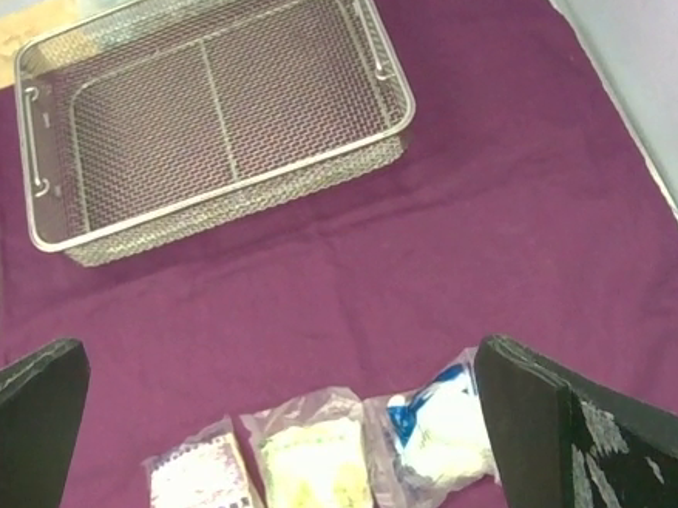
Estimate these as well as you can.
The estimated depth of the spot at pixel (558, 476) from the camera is 11 cm.
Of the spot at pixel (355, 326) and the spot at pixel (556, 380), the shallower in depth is the spot at pixel (556, 380).
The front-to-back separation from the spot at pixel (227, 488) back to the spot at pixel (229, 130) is 14 cm.
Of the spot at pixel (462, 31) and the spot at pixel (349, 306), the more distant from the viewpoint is the spot at pixel (462, 31).
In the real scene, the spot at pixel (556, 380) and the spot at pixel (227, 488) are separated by 44 cm, point to point.
